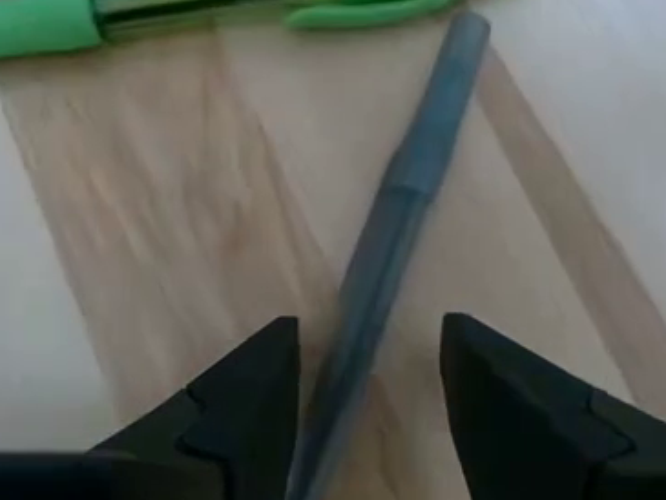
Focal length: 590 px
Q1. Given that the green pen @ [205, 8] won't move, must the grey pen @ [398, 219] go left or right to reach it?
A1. left

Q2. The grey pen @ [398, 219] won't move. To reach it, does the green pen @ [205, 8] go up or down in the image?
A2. down

